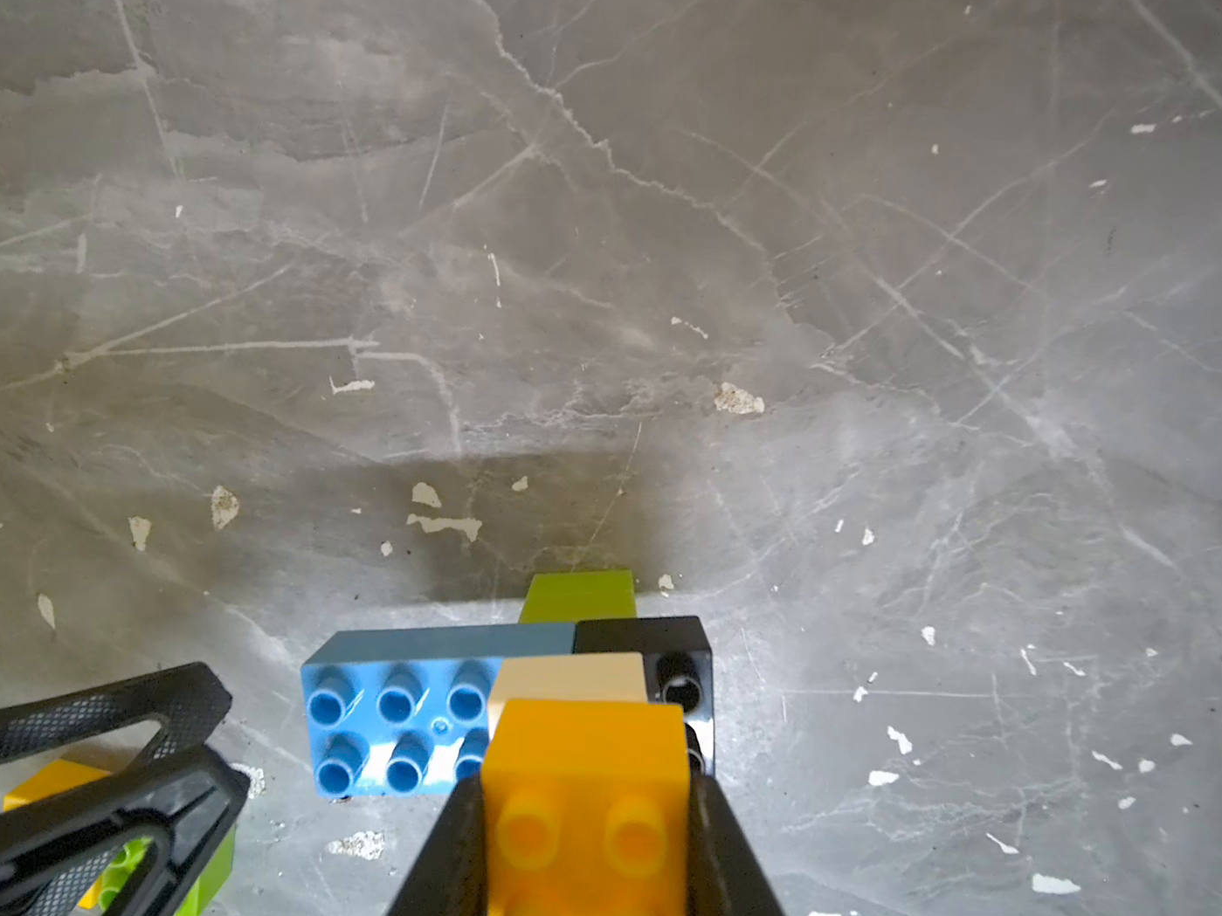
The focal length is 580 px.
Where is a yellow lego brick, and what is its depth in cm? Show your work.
Pixel: (583, 770)
Edge pixels: (488, 836), (687, 840)
Apparent size = √((687 - 488)² + (840 - 836)²) = 199 px
Physical size ≈ 2.7 cm
Distance from the camera = focal length · physical size / apparent size = 580 · 2.7 / 199 = 7.9 cm
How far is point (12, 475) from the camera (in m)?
0.194
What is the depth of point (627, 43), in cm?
17.2
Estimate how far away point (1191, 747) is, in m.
0.195
